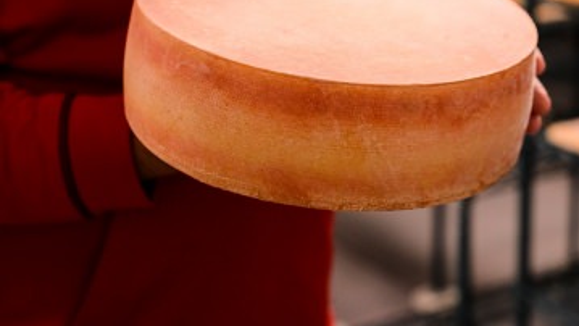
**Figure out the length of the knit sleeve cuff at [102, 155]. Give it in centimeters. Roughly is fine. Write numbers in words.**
Ten centimetres

